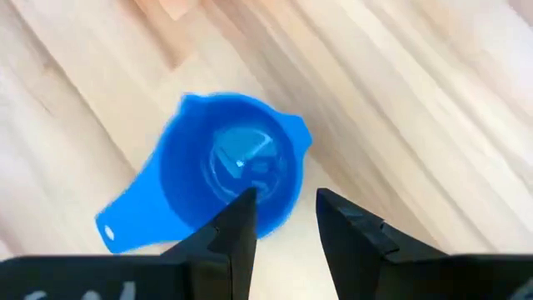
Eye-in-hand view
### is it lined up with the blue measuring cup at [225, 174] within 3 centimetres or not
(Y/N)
N

